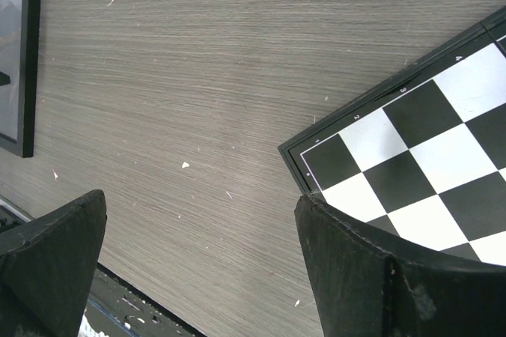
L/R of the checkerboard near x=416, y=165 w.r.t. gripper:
right
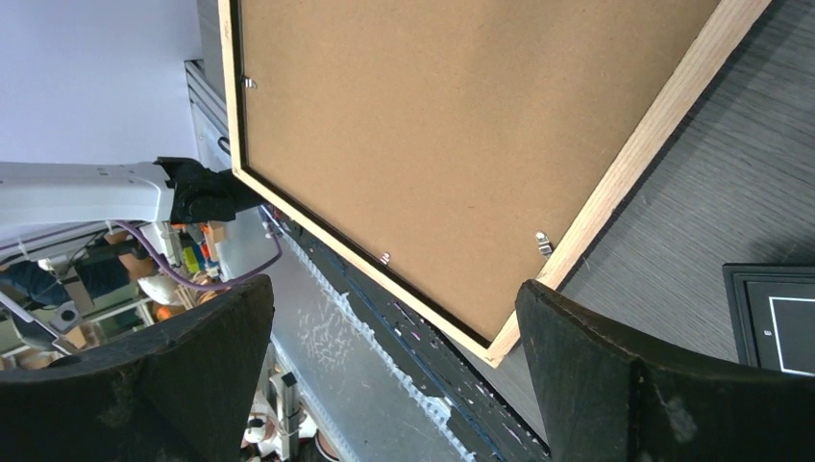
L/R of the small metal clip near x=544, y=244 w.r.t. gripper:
right
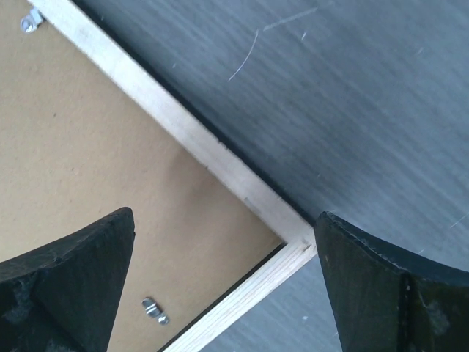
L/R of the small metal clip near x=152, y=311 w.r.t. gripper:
left
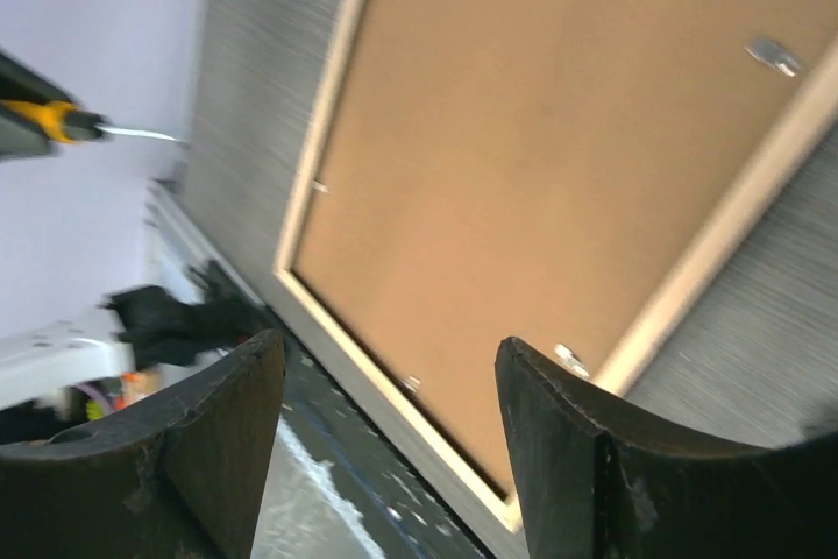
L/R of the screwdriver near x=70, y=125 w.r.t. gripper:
left
